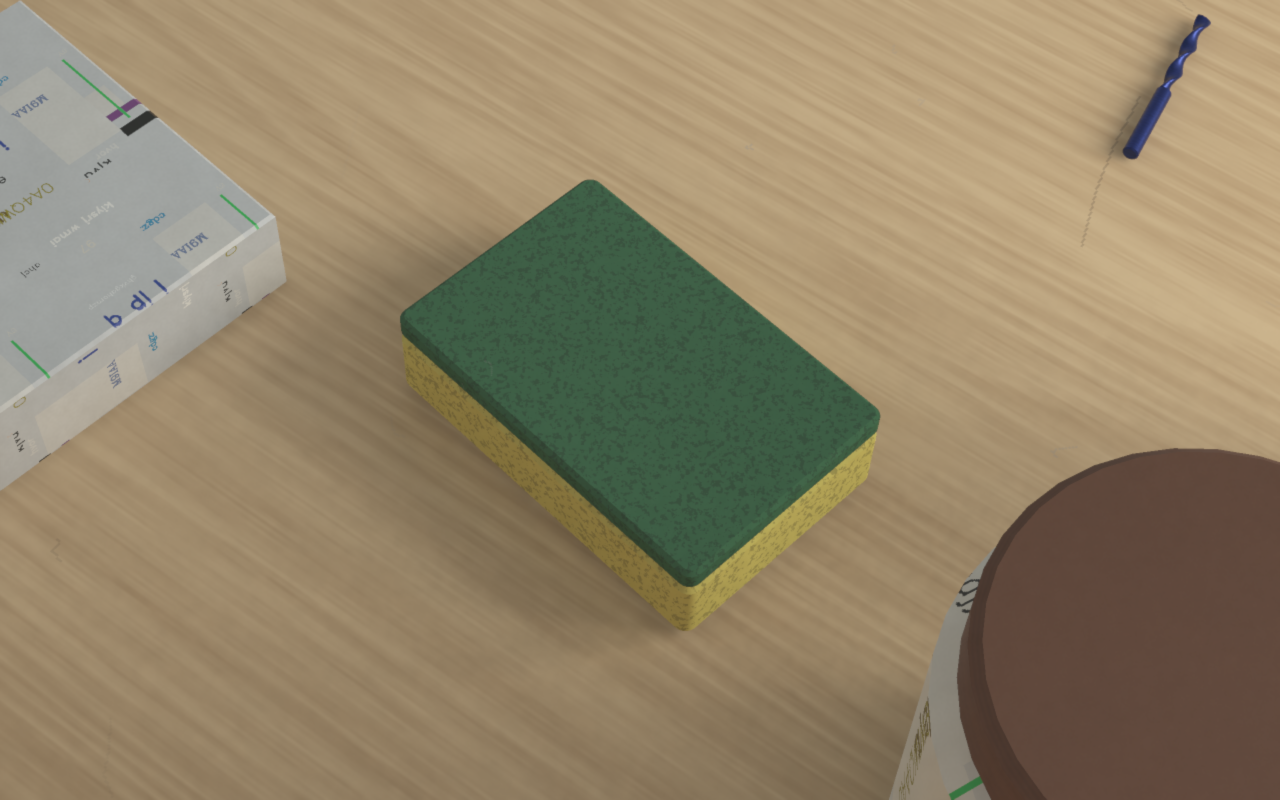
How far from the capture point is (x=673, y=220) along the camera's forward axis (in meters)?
0.514

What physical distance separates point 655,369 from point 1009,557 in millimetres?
133

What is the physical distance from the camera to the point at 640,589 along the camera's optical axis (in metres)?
0.453

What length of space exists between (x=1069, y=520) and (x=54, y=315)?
9.01 inches

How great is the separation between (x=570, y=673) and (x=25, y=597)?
0.115 metres

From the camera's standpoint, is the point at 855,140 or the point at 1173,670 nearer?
the point at 1173,670

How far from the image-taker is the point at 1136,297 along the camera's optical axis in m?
0.505

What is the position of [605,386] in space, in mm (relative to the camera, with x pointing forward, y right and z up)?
(456, -7, 3)

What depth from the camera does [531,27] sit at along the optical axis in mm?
548

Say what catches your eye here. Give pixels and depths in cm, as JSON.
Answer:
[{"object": "sponge", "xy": [639, 400], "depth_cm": 45.4}]

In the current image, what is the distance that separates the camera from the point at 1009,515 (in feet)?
1.545

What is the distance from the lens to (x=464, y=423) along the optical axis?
0.472m

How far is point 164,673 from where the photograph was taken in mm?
444

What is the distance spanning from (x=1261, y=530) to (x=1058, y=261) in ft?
0.569

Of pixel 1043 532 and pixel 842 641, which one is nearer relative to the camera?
pixel 1043 532

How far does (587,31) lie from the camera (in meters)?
0.548

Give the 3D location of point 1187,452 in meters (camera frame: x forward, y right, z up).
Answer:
(0.354, 0.089, -0.009)

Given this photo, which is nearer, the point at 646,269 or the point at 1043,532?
the point at 1043,532
